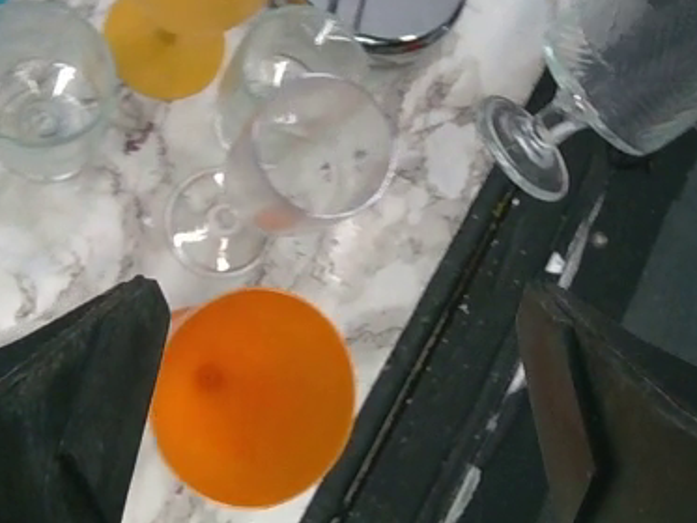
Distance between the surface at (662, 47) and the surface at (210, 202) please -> The 3D distance between the surface at (662, 47) and the surface at (210, 202) comes to 11.3 inches.
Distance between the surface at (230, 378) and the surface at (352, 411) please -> The 3D distance between the surface at (230, 378) and the surface at (352, 411) comes to 2.7 inches.
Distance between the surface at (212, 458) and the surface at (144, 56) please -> The 3D distance between the surface at (212, 458) and the surface at (144, 56) comes to 10.2 inches.
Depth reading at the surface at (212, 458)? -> In this image, the depth of the surface at (212, 458) is roughly 12.0 inches.
